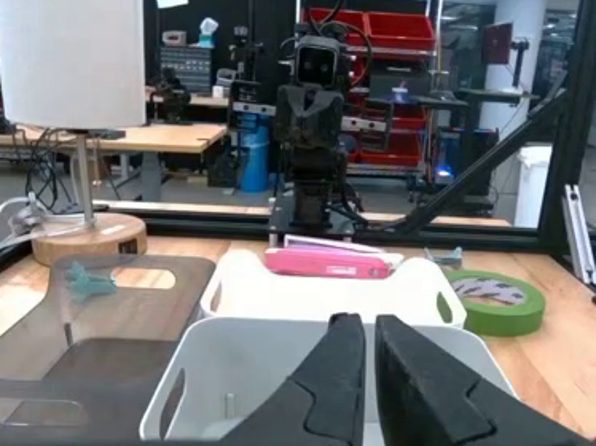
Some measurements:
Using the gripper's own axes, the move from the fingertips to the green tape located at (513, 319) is 7.0 in right, 7.3 in down and 14.5 in forward.
